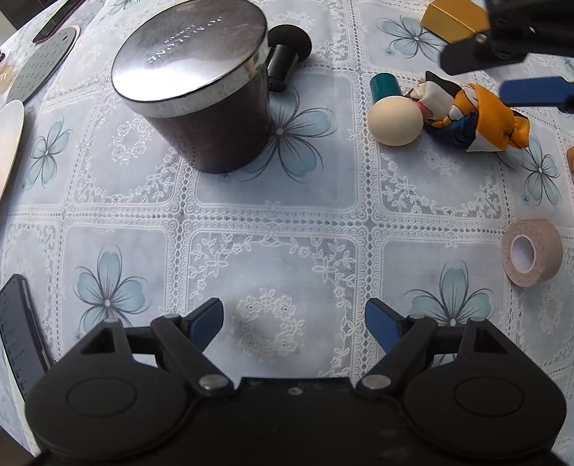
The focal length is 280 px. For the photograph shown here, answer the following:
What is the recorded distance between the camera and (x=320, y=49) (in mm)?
209

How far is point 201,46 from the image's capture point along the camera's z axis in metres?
0.101

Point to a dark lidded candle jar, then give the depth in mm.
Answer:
(201, 84), 98 mm

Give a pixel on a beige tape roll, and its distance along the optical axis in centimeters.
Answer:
[531, 251], 14.1 centimeters

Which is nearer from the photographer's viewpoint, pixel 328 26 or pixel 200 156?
pixel 200 156

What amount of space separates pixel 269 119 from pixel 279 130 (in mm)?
21

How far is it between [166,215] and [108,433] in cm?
16.7

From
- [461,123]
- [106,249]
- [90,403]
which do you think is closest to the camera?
[90,403]

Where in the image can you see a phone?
(19, 326)

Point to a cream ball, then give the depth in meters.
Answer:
(396, 120), 0.161 meters

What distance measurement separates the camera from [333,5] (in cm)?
22.5

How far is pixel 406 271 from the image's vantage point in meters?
0.174

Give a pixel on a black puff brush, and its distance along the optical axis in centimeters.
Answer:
(286,55), 18.1 centimeters

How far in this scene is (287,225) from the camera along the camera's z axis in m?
0.183

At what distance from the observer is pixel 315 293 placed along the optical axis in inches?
6.86

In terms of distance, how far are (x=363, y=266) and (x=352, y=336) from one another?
0.047m

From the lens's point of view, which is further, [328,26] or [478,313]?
[328,26]

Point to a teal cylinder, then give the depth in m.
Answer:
(385, 86), 0.174 m

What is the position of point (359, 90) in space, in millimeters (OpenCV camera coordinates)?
(58, -116, 201)

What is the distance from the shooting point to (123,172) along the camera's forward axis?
0.195m

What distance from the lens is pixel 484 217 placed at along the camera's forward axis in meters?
0.177

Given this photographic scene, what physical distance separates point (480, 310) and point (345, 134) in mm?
169

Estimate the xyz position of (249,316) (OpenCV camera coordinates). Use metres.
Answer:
(-0.024, 0.054, 0.173)
